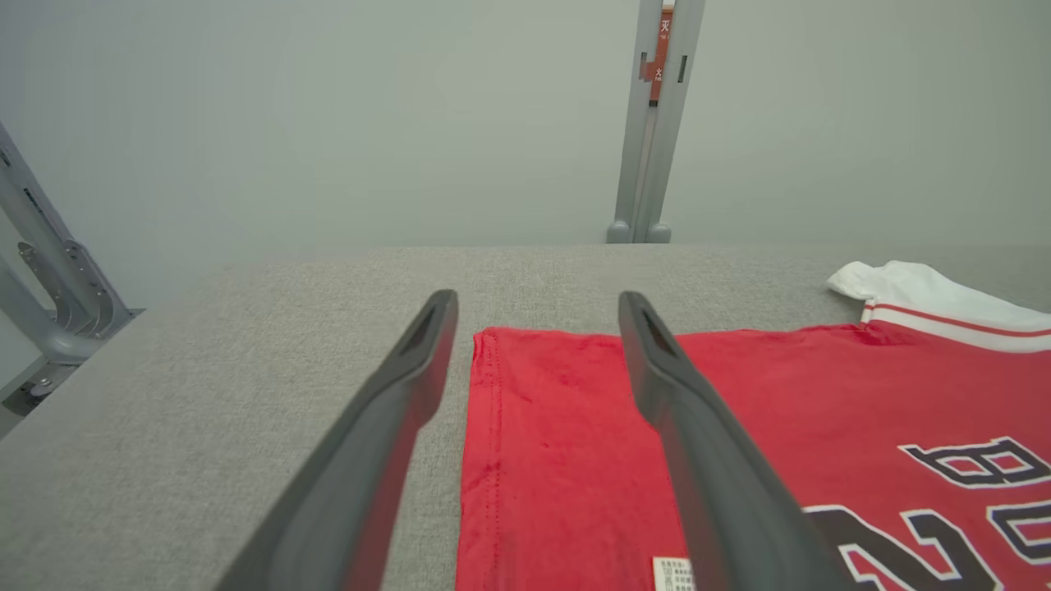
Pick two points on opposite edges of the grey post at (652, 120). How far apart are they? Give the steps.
True size ≈ 8.3 cm
Edges: (626, 117), (680, 125)
Size in the image = √((680 − 626)² + (125 − 117)²) = 55 px
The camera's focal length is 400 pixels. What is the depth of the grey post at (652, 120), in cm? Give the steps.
Distance from the camera = focal length × true size / size in the image = 400 × 8.3 / 55 = 60.4 cm
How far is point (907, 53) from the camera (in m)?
0.535
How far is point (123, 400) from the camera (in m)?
0.242
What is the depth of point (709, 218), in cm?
68.8
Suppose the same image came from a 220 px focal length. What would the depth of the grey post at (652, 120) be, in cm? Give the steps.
Distance from the camera = focal length × true size / size in the image = 220 × 8.3 / 55 = 33.2 cm
